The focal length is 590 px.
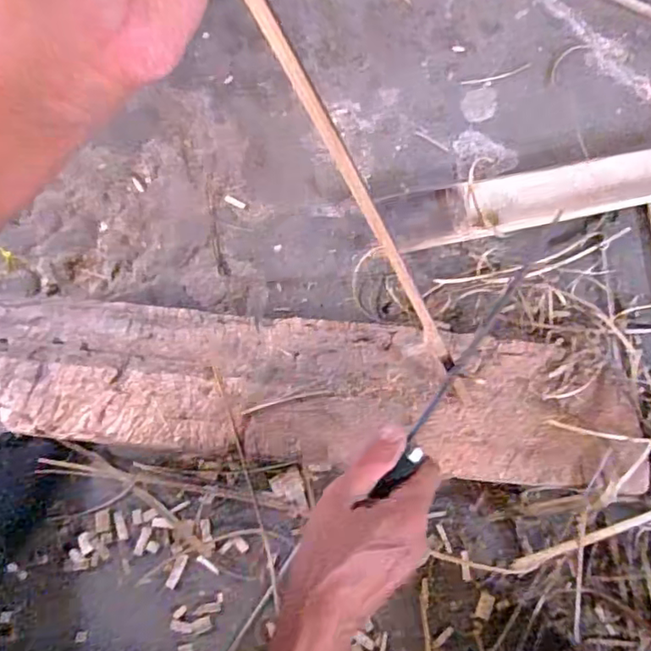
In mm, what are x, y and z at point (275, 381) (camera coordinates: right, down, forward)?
(-40, 46, 495)

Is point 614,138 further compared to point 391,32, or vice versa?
point 391,32

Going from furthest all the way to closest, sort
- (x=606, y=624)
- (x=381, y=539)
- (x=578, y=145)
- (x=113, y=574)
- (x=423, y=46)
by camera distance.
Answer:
(x=423, y=46), (x=578, y=145), (x=113, y=574), (x=606, y=624), (x=381, y=539)

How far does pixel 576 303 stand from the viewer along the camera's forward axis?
0.536 metres

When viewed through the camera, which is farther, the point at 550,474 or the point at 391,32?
the point at 391,32

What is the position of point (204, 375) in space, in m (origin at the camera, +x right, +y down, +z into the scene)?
(-0.099, 0.041, 0.500)

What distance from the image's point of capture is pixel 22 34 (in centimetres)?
17.4

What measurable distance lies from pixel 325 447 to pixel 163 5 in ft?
1.174

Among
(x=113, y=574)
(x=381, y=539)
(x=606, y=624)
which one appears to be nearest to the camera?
(x=381, y=539)

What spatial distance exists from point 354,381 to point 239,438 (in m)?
0.103

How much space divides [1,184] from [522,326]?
440 millimetres

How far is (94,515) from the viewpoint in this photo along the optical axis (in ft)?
1.706

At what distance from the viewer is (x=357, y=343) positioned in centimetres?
49.6

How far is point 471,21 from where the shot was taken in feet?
2.180

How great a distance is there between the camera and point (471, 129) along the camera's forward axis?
620 mm

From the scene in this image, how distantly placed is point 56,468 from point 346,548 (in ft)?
0.968

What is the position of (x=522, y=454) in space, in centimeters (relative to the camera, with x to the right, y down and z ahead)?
(15.8, 10.3, 46.0)

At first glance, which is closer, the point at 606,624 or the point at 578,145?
the point at 606,624

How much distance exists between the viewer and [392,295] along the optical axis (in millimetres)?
568

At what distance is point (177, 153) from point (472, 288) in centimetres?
34.7

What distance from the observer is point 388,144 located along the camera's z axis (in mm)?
624

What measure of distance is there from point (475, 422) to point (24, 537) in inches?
15.17

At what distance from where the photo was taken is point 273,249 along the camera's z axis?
0.594m
